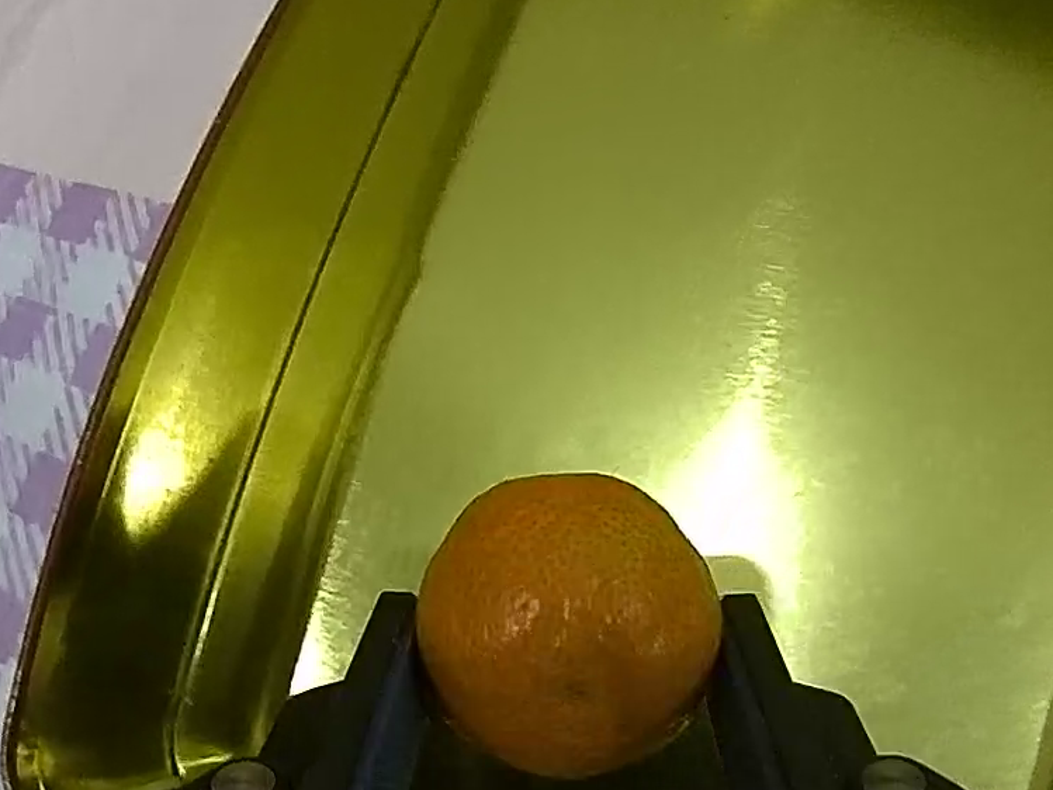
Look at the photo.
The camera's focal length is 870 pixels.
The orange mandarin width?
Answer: 3.8cm
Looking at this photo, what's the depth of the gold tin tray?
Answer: 16.3cm
